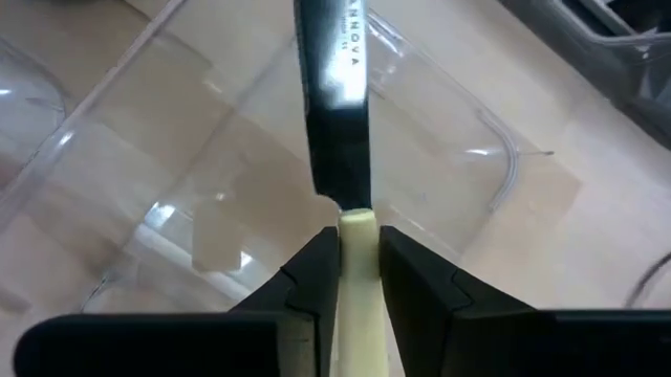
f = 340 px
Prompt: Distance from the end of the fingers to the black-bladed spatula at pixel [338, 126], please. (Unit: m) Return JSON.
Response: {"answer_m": 0.040}

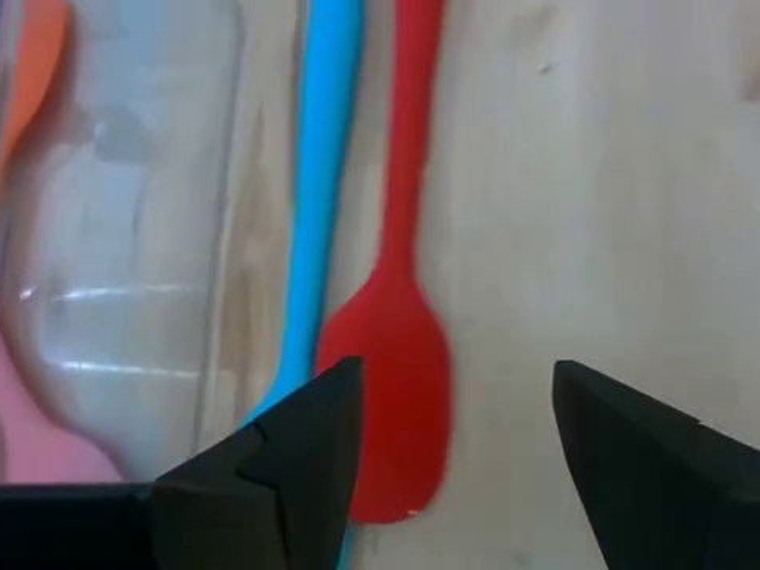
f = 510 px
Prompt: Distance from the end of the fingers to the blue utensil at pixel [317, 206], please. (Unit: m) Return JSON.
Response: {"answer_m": 0.077}

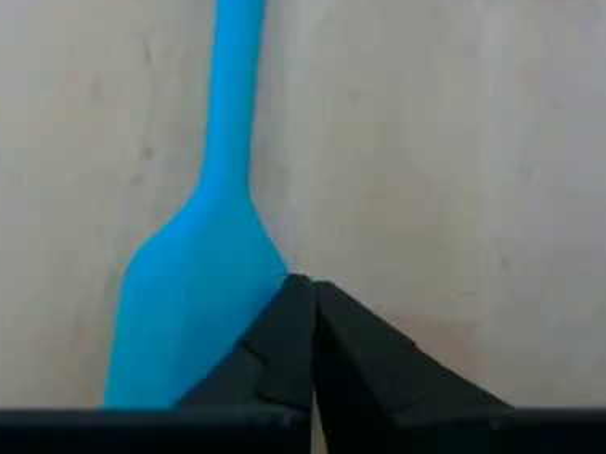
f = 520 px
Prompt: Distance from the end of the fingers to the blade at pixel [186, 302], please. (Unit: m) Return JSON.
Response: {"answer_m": 0.026}

